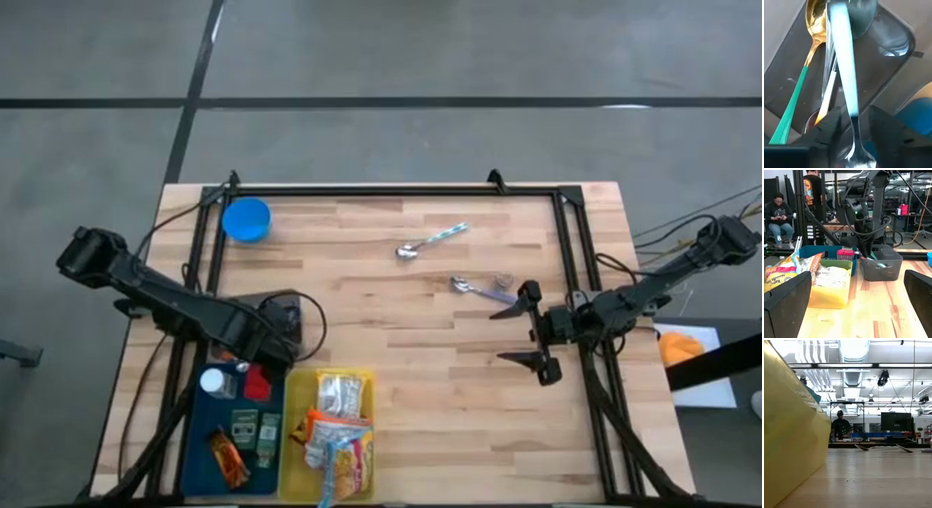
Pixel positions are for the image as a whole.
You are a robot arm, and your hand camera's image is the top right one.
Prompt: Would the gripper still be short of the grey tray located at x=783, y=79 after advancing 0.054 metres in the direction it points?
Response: Yes.

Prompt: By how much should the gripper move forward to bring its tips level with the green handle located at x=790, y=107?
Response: Looks like 34 millimetres.

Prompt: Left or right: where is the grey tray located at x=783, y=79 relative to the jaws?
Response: For the grey tray located at x=783, y=79, it's left.

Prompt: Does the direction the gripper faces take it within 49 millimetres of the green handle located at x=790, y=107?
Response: No.

